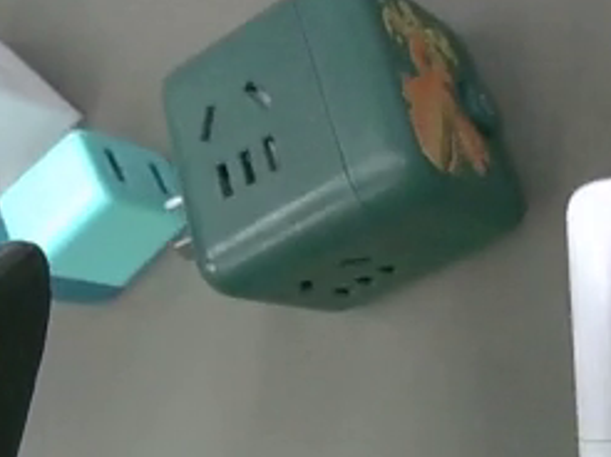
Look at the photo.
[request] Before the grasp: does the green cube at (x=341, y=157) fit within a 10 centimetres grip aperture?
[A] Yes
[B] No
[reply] A
